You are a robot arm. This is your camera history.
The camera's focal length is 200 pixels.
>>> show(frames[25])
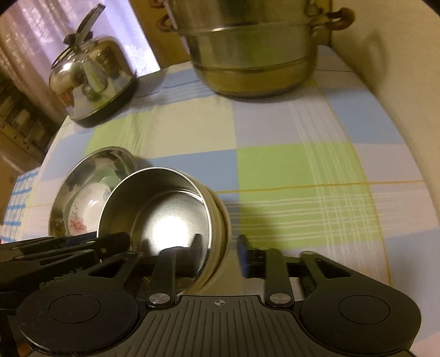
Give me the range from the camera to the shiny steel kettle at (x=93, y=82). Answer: 13.0 inches.
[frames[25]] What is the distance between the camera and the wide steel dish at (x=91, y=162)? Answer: 12.7 inches.
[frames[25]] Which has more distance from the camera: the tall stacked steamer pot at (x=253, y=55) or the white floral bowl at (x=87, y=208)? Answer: The white floral bowl.
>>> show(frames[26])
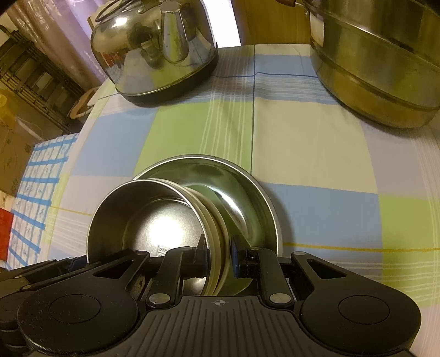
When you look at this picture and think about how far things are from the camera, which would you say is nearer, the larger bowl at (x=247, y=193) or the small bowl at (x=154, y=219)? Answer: The small bowl.
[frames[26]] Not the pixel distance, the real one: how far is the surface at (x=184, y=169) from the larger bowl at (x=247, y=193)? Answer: 3.2 inches.
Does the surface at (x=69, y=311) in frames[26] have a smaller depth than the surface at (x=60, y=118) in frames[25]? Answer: Yes.
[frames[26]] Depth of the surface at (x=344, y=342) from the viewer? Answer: 1.3 inches.
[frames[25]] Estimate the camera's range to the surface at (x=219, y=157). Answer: 11.6 inches.
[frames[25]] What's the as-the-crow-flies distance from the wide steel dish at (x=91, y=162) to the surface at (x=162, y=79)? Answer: 11.7 inches.
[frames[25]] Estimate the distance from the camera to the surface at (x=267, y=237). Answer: 8.8 inches.
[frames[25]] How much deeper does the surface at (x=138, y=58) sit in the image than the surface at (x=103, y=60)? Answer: 5.7 inches.
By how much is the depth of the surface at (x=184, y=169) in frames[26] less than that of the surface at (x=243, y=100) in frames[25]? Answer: 4.1 inches.
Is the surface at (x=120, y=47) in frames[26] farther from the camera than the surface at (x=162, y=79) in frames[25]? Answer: No.
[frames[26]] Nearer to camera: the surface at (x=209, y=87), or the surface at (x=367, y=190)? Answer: The surface at (x=367, y=190).
